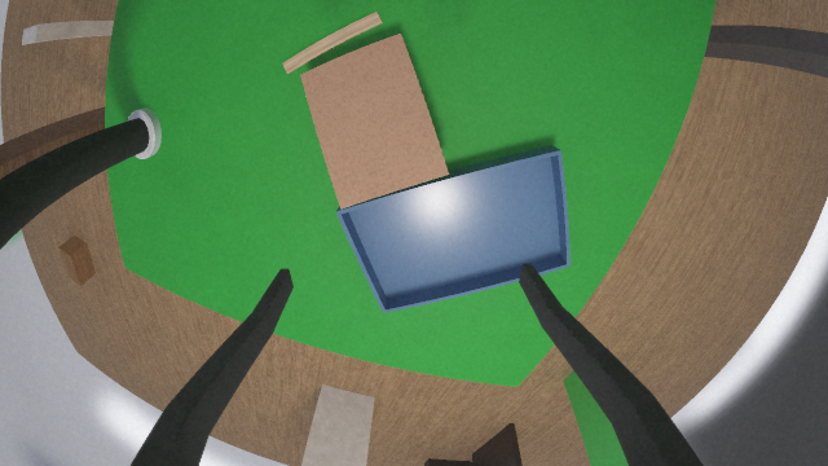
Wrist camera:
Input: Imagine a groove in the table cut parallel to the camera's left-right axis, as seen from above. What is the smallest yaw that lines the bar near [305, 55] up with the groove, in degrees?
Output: Roughly 24°
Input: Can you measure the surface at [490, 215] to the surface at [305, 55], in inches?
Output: Roughly 13.4 inches
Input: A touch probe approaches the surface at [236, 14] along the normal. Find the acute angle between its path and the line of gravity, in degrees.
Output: Roughly 0°
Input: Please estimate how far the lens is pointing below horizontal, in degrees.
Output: Roughly 62°
